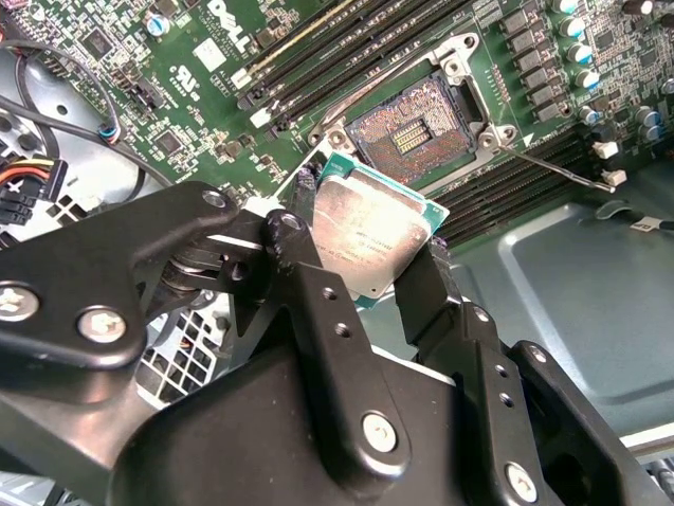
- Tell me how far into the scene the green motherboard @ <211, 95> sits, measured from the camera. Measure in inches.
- 9.0 inches
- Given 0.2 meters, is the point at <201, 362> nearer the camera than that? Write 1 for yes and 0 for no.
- 0
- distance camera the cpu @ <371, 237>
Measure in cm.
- 14.7 centimeters
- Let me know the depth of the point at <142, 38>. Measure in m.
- 0.212 meters
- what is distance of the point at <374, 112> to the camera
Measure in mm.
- 229 millimeters
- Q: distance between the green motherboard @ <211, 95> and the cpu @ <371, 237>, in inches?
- 5.5 inches
